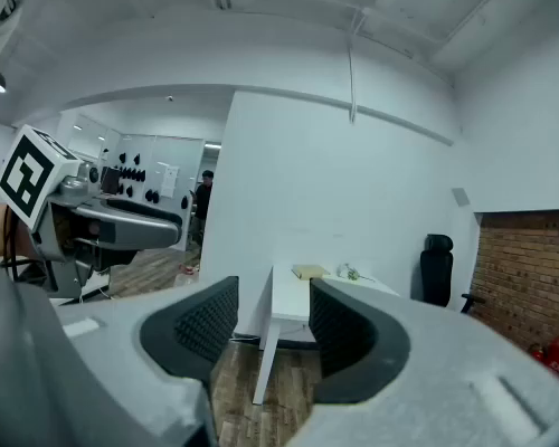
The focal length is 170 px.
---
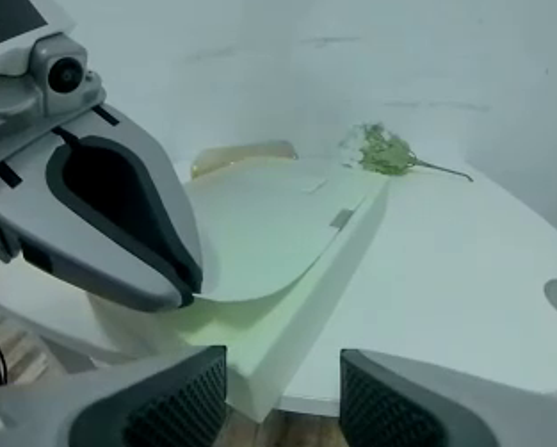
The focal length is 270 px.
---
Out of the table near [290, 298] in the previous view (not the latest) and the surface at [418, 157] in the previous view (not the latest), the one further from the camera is the surface at [418, 157] in the previous view (not the latest).
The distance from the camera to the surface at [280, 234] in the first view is 120.7 centimetres.
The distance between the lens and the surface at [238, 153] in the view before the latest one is 113.4 centimetres.
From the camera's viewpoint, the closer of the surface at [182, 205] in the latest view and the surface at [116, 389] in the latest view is the surface at [116, 389] in the latest view.
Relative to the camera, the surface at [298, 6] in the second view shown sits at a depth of 50.3 centimetres.
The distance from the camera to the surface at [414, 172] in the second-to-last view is 122.6 centimetres.
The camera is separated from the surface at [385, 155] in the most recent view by 49.7 centimetres.
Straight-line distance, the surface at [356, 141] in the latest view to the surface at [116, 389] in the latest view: 53.3 centimetres.
